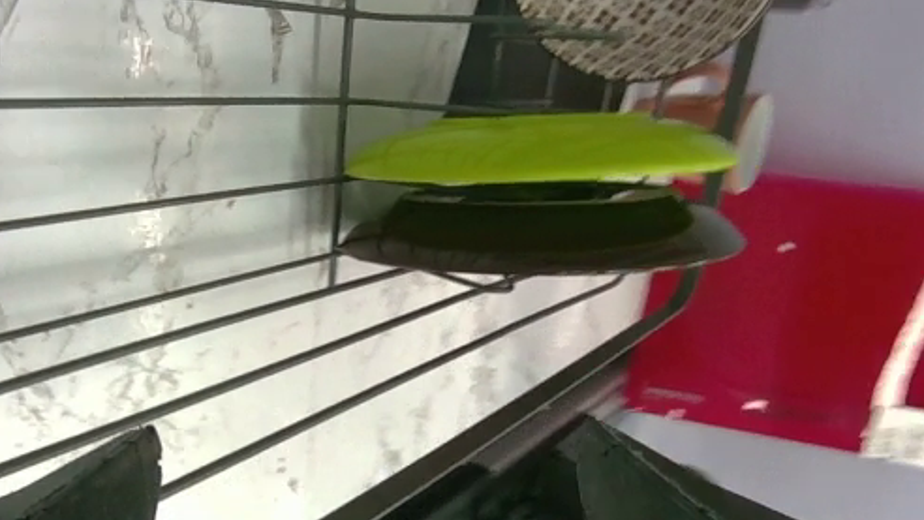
Operator: How much more must the gripper move forward for its fingers to be level with the lime-green plate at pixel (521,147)? I need it in centimeters.
Robot: 12.1
Operator: Left of the end effector or right of it, where's the lime-green plate?
Robot: right
